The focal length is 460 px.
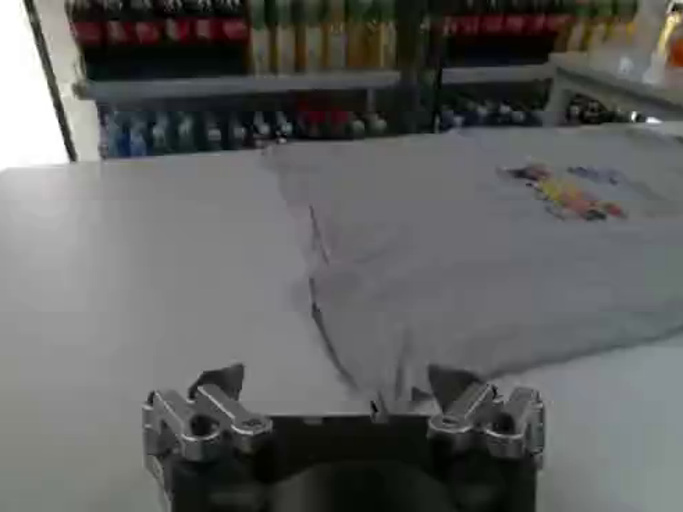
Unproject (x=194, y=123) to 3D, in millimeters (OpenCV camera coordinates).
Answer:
(-439, -394, 1339)

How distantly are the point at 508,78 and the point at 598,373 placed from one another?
136.0cm

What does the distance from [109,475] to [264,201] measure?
1.020 ft

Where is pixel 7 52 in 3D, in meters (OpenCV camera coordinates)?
(-1.173, -0.717, 1.532)

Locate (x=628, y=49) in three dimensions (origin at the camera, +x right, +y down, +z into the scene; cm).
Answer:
(67.5, -48.8, 113.4)

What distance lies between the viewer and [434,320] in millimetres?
324

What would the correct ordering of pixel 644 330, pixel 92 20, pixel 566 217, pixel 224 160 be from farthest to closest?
pixel 92 20
pixel 224 160
pixel 566 217
pixel 644 330

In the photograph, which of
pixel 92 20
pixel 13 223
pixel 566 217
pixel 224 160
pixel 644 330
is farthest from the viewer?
pixel 92 20

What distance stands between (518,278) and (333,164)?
27.4 centimetres

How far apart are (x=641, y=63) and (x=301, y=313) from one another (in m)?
1.181

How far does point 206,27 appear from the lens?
116.2cm

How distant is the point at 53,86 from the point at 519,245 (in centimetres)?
111.6

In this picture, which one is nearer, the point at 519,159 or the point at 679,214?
the point at 679,214

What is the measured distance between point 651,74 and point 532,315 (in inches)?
42.54

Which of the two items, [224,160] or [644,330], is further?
[224,160]

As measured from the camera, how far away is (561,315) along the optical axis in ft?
1.098

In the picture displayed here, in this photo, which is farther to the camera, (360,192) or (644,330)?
(360,192)

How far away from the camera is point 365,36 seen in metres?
1.293

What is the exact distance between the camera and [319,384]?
27.1 cm

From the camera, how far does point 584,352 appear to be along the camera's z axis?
30.4 cm

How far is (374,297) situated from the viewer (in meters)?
0.346

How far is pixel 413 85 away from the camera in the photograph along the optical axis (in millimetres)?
1306

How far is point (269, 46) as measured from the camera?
4.034 ft
